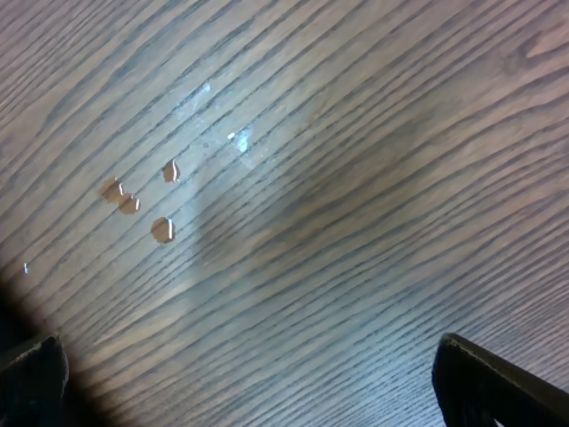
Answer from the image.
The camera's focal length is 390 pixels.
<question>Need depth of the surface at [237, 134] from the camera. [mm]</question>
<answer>approx. 193 mm</answer>
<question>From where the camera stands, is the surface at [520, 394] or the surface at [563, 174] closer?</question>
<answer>the surface at [520, 394]</answer>
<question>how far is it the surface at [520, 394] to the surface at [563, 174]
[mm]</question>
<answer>approx. 168 mm</answer>
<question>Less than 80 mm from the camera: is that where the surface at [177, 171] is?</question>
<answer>no</answer>
